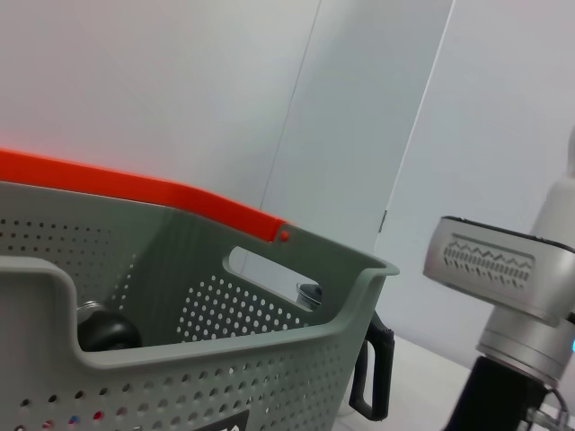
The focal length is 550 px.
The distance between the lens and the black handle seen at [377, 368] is 21.7 in.
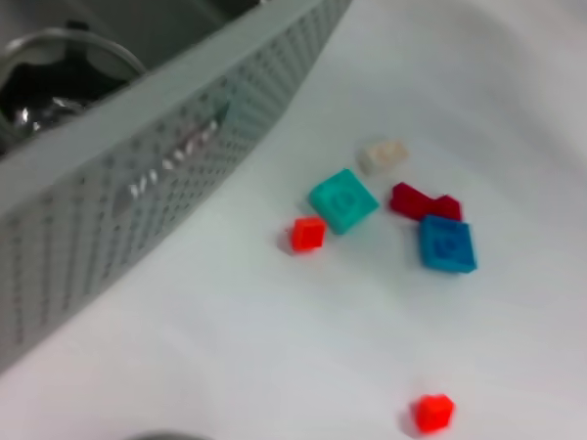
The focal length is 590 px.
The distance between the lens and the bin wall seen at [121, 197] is 7.7 in.
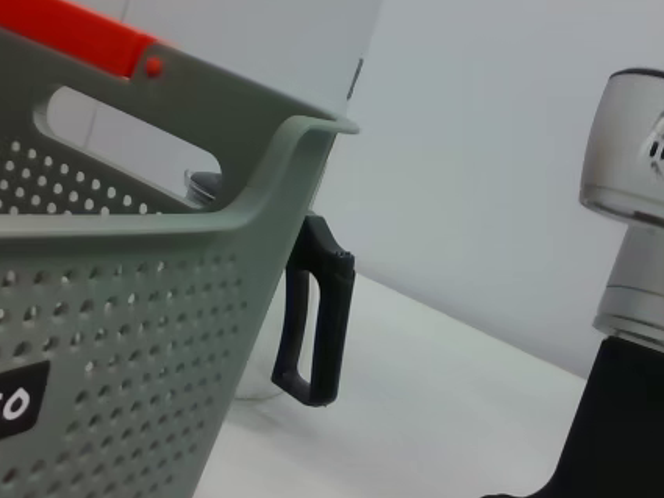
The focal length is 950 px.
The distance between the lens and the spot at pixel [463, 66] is 36.9 in.
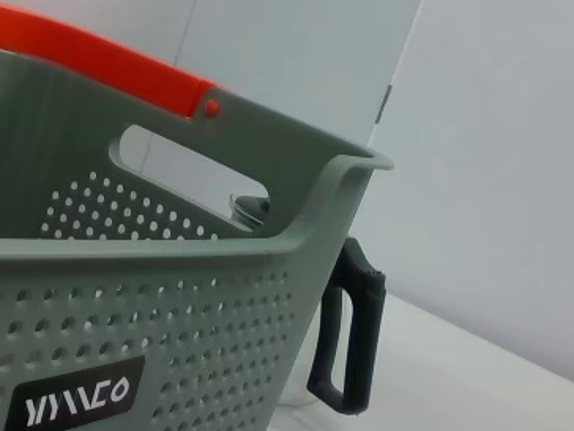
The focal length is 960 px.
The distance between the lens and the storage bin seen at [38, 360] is 11.2 in.
